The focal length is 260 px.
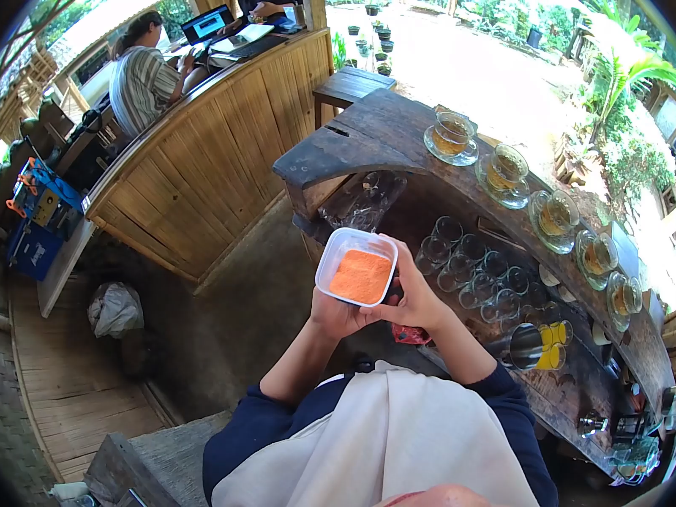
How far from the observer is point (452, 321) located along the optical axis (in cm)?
33.0

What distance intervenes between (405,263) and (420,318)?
0.077m

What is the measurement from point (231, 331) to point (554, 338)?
1453 mm

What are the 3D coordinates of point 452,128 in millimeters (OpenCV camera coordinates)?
(235, -260, 454)

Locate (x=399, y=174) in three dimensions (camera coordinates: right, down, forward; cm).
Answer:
(15.7, -20.2, 63.0)

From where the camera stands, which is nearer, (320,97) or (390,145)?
(390,145)

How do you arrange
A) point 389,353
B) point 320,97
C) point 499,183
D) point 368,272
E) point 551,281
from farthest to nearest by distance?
point 389,353 → point 320,97 → point 551,281 → point 499,183 → point 368,272

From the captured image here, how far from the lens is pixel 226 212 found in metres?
1.217

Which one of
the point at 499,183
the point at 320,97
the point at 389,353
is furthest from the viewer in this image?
the point at 389,353

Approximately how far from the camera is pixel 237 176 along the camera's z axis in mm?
1142

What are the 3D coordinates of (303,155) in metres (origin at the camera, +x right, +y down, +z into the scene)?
(-0.068, -0.196, 0.487)

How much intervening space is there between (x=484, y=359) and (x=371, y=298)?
19.6 cm

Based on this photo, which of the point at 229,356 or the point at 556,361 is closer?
the point at 556,361

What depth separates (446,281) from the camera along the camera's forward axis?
517mm

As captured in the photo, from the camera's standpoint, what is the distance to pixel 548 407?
0.385m

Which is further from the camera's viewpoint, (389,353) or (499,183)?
(389,353)

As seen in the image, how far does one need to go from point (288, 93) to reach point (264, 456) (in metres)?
1.321

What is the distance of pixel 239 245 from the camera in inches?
57.47

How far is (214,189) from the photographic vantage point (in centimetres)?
106.5

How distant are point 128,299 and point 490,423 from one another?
1.808 metres

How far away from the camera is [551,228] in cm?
37.3

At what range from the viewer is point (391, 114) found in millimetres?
538

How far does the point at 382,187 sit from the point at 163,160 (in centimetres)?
79.1
